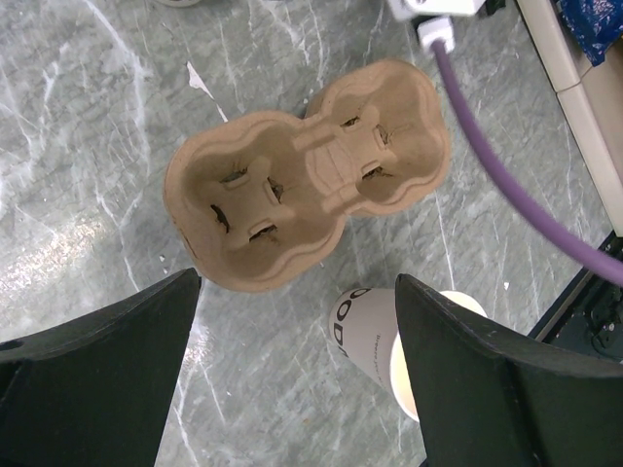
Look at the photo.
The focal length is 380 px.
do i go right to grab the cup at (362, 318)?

Yes.

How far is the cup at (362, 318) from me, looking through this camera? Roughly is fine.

11 inches from the camera.

